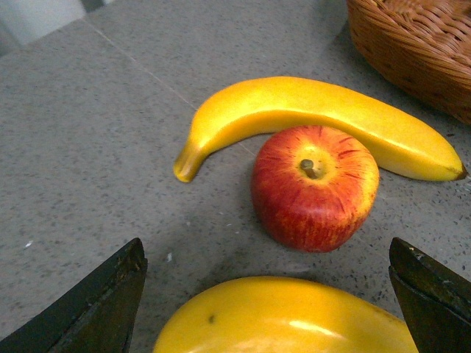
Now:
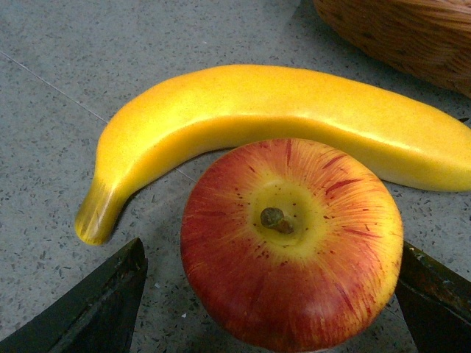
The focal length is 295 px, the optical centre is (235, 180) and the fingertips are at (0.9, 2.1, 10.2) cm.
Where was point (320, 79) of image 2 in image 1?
[346, 92]
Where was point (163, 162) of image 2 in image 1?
[232, 135]
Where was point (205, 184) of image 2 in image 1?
[271, 143]
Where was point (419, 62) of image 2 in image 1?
[422, 90]
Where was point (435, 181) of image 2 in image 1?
[416, 171]
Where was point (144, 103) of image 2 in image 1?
[227, 95]
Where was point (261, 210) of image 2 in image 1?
[301, 160]
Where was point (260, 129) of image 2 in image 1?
[301, 121]
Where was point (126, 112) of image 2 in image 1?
[215, 100]
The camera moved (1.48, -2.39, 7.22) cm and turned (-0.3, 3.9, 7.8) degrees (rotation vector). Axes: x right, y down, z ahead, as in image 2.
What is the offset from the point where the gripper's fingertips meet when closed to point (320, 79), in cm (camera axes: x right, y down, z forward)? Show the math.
Same point in image 1: (346, 92)
Lens distortion: small
Without the rotation = (346, 92) rotated by (0.3, -3.9, -7.8) degrees = (311, 80)
Parallax in x = 311 - 320 = -9 px, too small to triangulate
Depth by eye ≈ 13.4 cm
Right of the camera = (x - centre x) × depth / focal length = (320 - 235) × 13.4 / 295 = 3.9 cm
Down from the camera = (y - centre y) × depth / focal length = (79 - 180) × 13.4 / 295 = -4.6 cm
From the fingertips = (right, down, depth) - fingertips = (3.9, -4.6, 13.4) - (0.9, 2.1, 10.2) = (3.0, -6.7, 3.2) cm
Between the fingers? no
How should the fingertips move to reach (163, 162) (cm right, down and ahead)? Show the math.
Same point in image 1: (232, 135)
Lens distortion: small
Without the rotation = (232, 135) rotated by (0.3, -3.9, -7.8) degrees = (206, 135)
Parallax in x = 206 - 163 = 43 px
Pixels from centre = 206 - 235 = -29 px
Depth = (focal length × move right - pixels from centre × move ahead) / parallax = (295 × 1.48 - (-29) × 7.22) / 43 = (436.6 - (-209.38)) / 43 = 645.98 / 43 = 15.0 cm
Right of the camera = (x - centre x) × depth / focal length = (163 - 235) × 15.0 / 295 = -3.7 cm
Down from the camera = (y - centre y) × depth / focal length = (162 - 180) × 15.0 / 295 = -0.9 cm
From the fingertips = (right, down, depth) - fingertips = (-3.7, -0.9, 15.0) - (0.9, 2.1, 10.2) = (-4.6, -3.0, 4.8) cm
Between the fingers? no
